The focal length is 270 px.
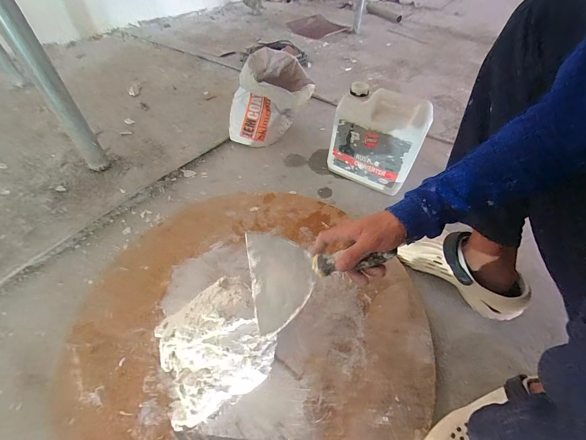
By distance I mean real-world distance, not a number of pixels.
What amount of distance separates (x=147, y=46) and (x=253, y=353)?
1.522 meters

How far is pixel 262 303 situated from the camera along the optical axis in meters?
0.353

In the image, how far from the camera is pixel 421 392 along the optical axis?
40.1 centimetres

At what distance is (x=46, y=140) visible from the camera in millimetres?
779

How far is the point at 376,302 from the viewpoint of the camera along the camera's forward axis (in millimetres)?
491

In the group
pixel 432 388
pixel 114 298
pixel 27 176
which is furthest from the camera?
pixel 27 176

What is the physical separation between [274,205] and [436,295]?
38.9 cm

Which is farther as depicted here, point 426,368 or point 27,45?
point 27,45

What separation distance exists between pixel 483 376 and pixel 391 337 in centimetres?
15.6

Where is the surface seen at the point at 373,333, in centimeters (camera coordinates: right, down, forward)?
(13.7, 19.4, 45.4)

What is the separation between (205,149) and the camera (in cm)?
78.1

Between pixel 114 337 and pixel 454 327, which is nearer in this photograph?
pixel 114 337

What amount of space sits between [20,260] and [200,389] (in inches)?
18.70

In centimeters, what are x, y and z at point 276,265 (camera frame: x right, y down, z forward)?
(-2.3, 6.4, 37.3)

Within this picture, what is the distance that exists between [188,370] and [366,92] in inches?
25.18

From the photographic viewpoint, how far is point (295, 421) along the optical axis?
0.373 meters

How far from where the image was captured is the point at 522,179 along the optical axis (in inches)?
11.82

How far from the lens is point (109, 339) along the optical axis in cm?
43.2

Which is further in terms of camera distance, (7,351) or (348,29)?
(348,29)

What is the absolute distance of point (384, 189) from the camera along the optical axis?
689 mm

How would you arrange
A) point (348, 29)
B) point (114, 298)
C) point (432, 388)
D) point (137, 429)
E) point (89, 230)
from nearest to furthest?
1. point (137, 429)
2. point (432, 388)
3. point (114, 298)
4. point (89, 230)
5. point (348, 29)

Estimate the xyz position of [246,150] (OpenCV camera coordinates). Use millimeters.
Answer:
(-140, -210, 803)

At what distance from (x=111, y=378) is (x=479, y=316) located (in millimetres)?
631
